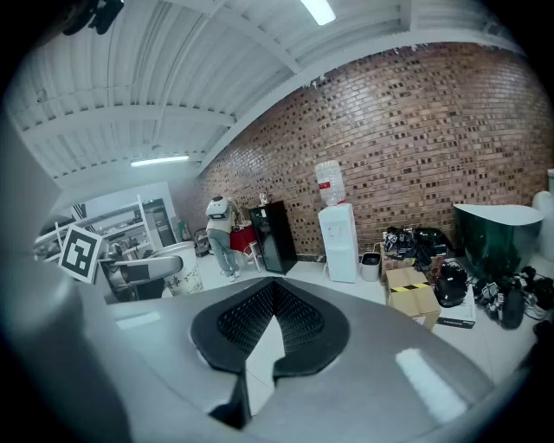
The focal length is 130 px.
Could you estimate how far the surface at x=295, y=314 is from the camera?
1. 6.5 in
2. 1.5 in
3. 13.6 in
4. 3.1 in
4.
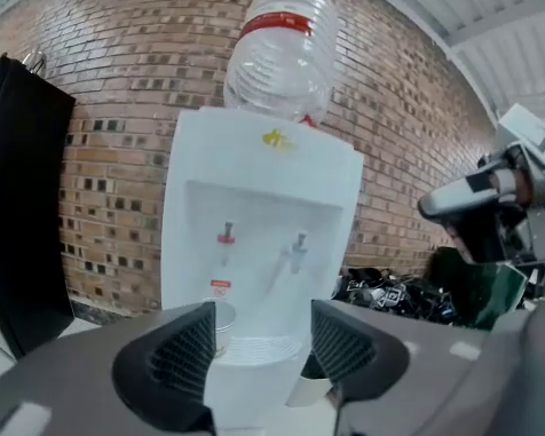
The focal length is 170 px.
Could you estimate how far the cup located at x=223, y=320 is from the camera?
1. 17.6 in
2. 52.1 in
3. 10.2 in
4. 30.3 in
3.
